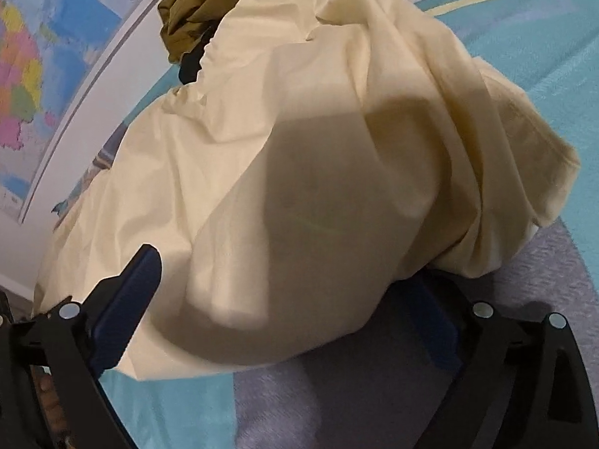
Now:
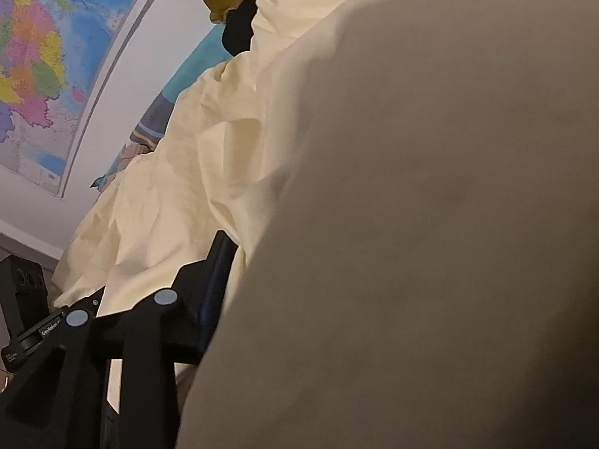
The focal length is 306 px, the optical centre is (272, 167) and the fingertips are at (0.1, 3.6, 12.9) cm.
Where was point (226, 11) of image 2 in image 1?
[182, 54]
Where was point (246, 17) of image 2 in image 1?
[196, 59]
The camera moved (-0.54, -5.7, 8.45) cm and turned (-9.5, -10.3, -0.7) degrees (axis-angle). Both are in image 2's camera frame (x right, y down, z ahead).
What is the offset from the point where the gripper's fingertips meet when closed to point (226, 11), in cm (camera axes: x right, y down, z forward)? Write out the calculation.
Same point in image 1: (182, 54)
Lens distortion: too large to triangulate
Estimated depth ~ 27.1 cm
Right of the camera ~ -4.6 cm
Down from the camera ~ -15.5 cm
Offset = (right, down, depth) - fingertips = (-4.6, -15.5, 27.1) - (0.1, 3.6, 12.9) = (-4.7, -19.1, 14.2) cm
Between the fingers? no
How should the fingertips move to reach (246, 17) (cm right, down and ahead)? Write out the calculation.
Same point in image 1: (196, 59)
Lens distortion: large, but it has little effect on this depth
Corrected for the turn = (196, 59) rotated by (9.5, 10.3, 0.7) degrees = (251, 1)
Shift in y = 1 - 17 = -16 px
Pixels from centre = 1 - 167 = -166 px
Depth = (focal length * move down - pixels from centre * move ahead) / shift = (306 * (-5.7) - (-166) * 8.45) / (-16) = (-1744.2 - (-1402.7)) / (-16) = -341.5 / (-16) = 21.3 cm
Right of the camera ~ -2.0 cm
Down from the camera ~ -11.5 cm
Offset = (right, down, depth) - fingertips = (-2.0, -11.5, 21.3) - (0.1, 3.6, 12.9) = (-2.1, -15.1, 8.4) cm
Between the fingers? no
